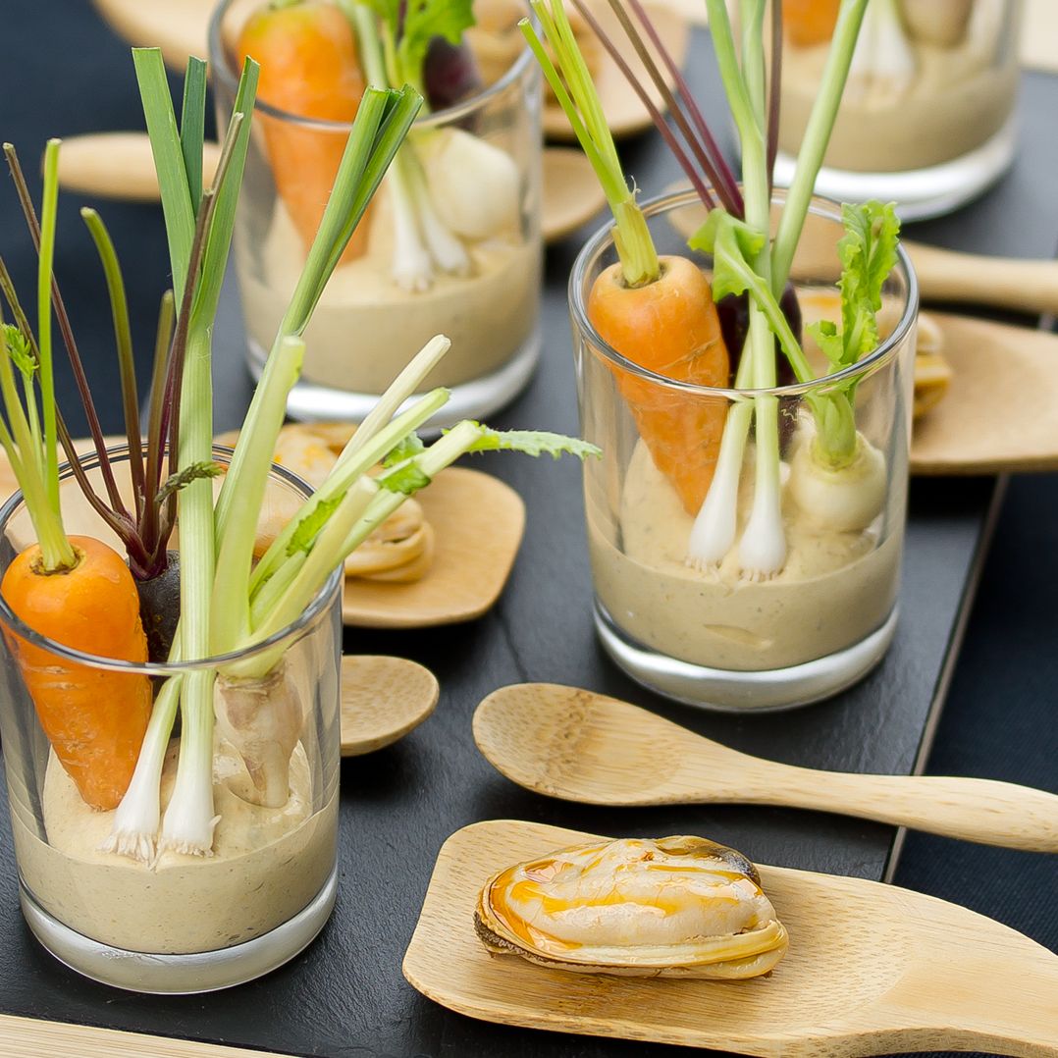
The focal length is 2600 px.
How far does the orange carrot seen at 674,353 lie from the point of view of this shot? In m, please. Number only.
0.431
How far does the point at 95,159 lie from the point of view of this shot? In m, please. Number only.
0.580
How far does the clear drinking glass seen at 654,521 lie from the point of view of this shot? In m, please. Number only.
0.444
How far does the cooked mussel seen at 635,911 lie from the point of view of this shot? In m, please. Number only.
0.398
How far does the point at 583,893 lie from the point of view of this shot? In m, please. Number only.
0.402
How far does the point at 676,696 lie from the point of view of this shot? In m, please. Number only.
0.465
